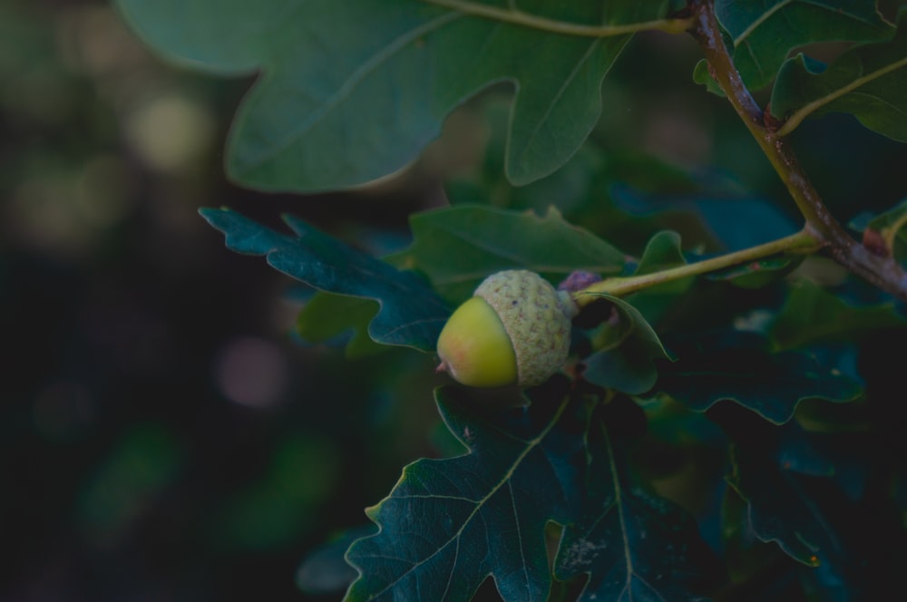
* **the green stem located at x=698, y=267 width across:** 0.2 cm
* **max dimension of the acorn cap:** 1.8 cm
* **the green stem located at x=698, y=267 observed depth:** 20.5 cm
